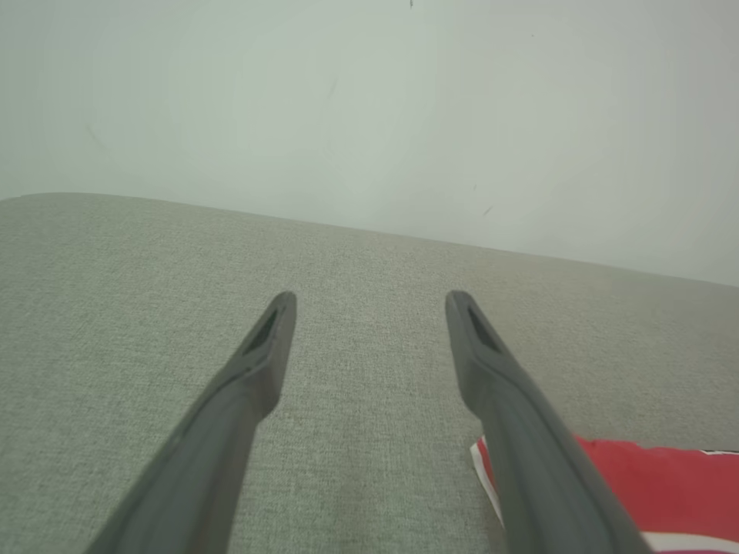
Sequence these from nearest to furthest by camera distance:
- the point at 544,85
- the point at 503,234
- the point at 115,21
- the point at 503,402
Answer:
the point at 503,402 → the point at 115,21 → the point at 544,85 → the point at 503,234

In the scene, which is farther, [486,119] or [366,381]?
[486,119]

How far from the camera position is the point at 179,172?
0.521 m

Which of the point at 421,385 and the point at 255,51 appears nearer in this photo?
the point at 421,385

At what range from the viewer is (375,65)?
0.474 m

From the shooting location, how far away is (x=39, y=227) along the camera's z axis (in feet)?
1.017

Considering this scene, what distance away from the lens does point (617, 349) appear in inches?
11.18

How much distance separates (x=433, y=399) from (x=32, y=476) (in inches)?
7.55

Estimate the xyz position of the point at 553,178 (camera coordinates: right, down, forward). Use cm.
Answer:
(27.9, -14.9, 56.1)

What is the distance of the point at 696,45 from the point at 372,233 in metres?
0.508

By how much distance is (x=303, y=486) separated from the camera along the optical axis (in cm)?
16.0

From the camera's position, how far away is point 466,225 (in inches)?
23.28

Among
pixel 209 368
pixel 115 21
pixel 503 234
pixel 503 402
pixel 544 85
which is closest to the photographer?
pixel 503 402

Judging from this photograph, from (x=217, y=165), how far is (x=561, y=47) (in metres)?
0.482

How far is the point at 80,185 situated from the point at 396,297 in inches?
20.28

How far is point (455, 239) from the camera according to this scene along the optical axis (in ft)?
1.978

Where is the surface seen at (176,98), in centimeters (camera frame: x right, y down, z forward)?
(-24.8, -23.0, 47.4)

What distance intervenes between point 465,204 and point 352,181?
0.578ft

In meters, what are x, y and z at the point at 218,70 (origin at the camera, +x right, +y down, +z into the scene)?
(-0.189, -0.260, 0.463)

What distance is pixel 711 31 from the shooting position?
0.469 meters

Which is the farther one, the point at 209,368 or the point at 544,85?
the point at 544,85

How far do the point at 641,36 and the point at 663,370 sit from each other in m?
0.450

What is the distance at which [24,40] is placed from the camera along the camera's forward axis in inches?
16.82
